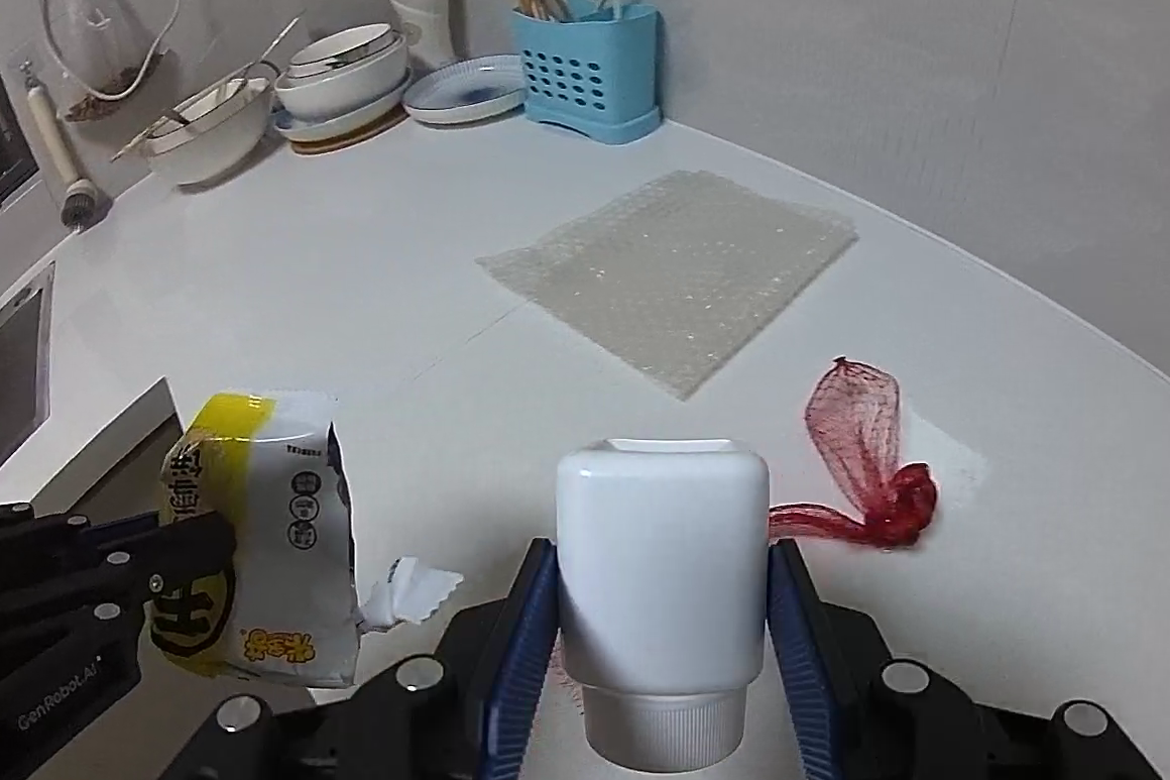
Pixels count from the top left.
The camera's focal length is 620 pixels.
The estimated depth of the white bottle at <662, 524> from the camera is 10.7 centimeters.
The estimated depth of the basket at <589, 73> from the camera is 53.2 centimeters.
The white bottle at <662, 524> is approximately 3.7 centimeters in width.
